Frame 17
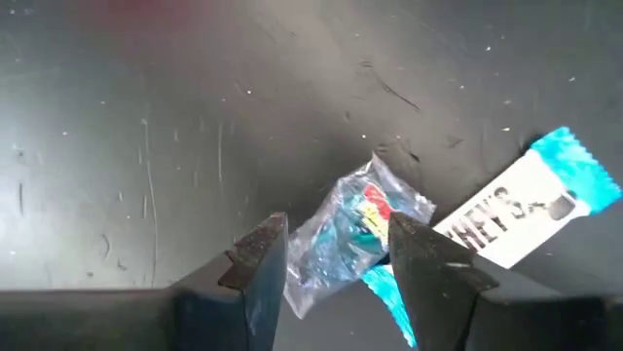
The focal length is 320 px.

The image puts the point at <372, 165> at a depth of 0.131 m.
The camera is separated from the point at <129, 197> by 0.145 m.
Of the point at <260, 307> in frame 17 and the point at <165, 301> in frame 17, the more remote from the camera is the point at <260, 307> in frame 17.
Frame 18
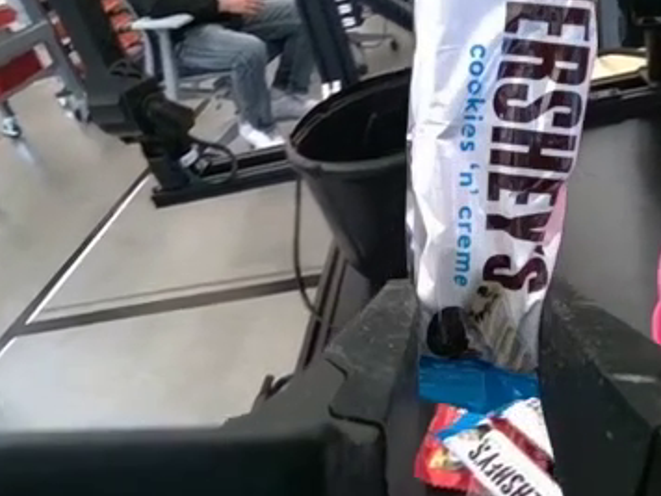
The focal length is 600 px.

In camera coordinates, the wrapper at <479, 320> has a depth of 0.098 m.
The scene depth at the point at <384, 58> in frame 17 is 0.128 m.
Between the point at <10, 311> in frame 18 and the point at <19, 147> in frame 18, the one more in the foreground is the point at <10, 311> in frame 18.
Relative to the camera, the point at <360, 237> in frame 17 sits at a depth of 0.132 m.
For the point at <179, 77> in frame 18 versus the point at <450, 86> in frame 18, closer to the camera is the point at <450, 86> in frame 18.
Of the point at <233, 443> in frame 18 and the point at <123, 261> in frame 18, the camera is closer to the point at <233, 443> in frame 18.
